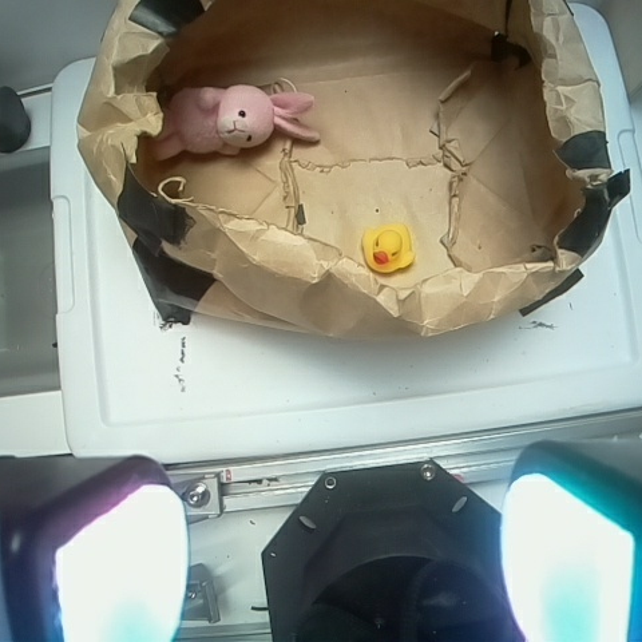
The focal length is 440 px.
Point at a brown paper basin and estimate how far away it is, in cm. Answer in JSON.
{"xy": [325, 276], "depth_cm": 18.7}
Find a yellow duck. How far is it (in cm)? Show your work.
Pixel: (385, 250)
Endpoints: (363, 255), (411, 243)
Size in the image = sqrt((411 - 363)^2 + (255 - 243)^2) = 49 px
Physical size: about 3.2 cm
Distance from the camera = focal length * physical size / size in the image = 440 * 3.2 / 49 = 28.7 cm
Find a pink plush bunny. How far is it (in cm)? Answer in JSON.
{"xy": [228, 118], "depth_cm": 26.7}
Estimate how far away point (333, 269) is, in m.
0.19
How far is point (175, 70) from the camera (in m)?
0.28
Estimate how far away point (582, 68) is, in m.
0.19
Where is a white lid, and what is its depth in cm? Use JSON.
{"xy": [365, 380], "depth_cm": 28.6}
